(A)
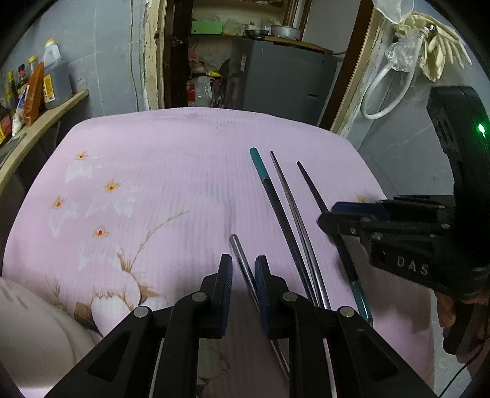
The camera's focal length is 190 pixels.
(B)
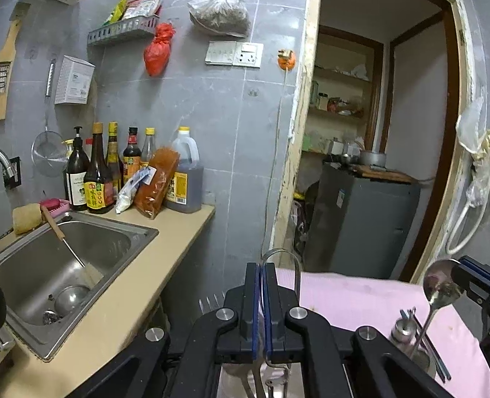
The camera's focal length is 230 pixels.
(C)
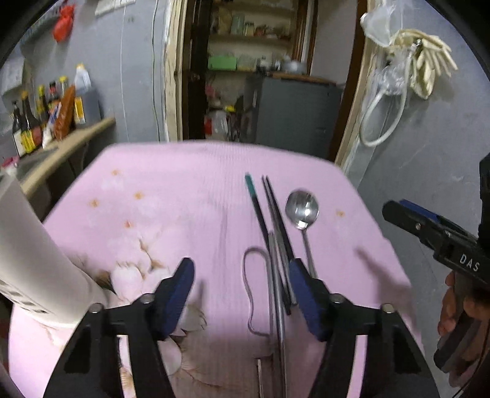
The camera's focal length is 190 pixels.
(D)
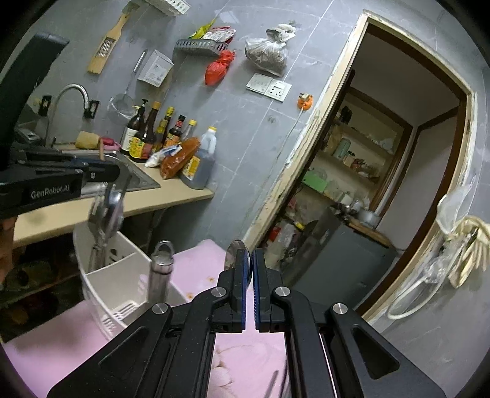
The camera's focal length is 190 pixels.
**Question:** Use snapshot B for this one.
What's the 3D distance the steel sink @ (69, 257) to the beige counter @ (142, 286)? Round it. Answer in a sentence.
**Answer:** The beige counter @ (142, 286) lies at a distance from the steel sink @ (69, 257) of about 0.33 metres.

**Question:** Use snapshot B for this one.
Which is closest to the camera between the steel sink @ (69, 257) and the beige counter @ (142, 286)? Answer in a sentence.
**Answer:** When the steel sink @ (69, 257) and the beige counter @ (142, 286) are compared by distance to the camera, the closer is the beige counter.

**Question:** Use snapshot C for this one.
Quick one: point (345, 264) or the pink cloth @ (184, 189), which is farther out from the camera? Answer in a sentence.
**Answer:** Between point (345, 264) and the pink cloth @ (184, 189), the one that lies farther from the camera is the pink cloth @ (184, 189).

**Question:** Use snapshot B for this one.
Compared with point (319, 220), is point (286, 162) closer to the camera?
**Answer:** yes

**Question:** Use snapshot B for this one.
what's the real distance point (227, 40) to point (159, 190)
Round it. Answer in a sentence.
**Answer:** Going straight from point (227, 40) to point (159, 190) covers 0.50 metres.

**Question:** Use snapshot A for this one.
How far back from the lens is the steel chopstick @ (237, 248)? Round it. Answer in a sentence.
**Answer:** The steel chopstick @ (237, 248) has a depth from the camera of 0.13 metres.

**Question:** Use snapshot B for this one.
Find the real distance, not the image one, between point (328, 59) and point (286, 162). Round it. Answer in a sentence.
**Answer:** A straight line from point (328, 59) to point (286, 162) would be 1.65 metres long.

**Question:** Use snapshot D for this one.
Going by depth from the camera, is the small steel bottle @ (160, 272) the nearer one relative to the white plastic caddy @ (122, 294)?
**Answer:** yes

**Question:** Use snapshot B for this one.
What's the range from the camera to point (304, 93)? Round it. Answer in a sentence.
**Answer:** Point (304, 93) has a depth from the camera of 0.62 metres.

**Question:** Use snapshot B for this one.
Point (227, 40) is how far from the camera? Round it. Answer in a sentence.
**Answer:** The distance between the camera and point (227, 40) comes out to 0.57 metres.

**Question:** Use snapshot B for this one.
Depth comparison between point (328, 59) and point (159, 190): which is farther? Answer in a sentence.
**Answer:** For point (328, 59) versus point (159, 190), the deeper object is point (328, 59).

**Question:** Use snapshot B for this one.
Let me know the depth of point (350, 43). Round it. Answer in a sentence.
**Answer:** Along the camera's viewing axis, point (350, 43) is 1.51 metres out.

